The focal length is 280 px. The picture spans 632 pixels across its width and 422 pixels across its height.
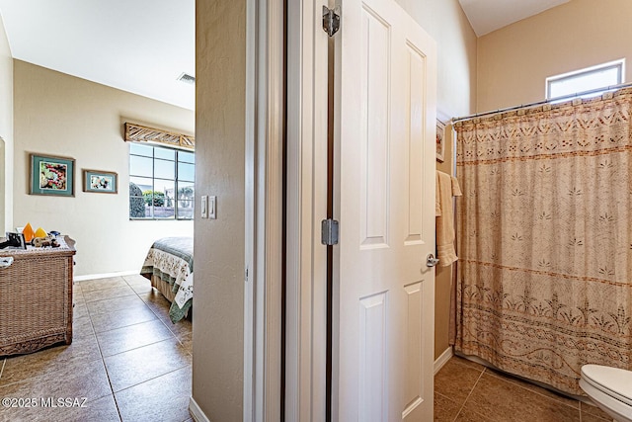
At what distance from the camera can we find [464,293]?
7.11 feet

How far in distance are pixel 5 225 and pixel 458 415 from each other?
4.54 meters

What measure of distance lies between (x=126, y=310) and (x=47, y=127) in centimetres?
289

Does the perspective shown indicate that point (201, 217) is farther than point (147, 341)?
No

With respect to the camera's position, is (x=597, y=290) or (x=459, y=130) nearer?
(x=597, y=290)

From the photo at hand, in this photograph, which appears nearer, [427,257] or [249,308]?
[249,308]

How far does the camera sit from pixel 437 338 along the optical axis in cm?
201

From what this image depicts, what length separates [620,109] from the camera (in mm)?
1594

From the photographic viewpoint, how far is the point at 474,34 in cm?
279

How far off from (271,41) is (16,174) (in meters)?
4.65

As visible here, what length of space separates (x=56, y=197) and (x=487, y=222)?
527 cm

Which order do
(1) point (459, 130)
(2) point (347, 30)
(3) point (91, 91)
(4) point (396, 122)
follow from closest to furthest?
(2) point (347, 30) → (4) point (396, 122) → (1) point (459, 130) → (3) point (91, 91)

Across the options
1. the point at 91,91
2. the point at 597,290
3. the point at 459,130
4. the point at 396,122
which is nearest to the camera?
the point at 396,122

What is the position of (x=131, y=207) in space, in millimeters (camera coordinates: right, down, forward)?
(-3085, -66, 4695)

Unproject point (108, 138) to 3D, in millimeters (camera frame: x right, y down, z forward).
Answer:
(-3221, -1117, 4344)

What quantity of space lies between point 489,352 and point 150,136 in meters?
5.33

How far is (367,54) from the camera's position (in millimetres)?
1061

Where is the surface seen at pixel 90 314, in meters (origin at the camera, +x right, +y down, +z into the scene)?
(-2.32, 1.07, 2.88)

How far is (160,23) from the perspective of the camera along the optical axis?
2832 mm

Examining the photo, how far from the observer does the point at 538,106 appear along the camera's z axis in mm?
1866

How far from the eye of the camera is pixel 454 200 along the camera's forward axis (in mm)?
2229

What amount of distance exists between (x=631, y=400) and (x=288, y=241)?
4.63 feet

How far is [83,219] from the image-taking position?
4.15m
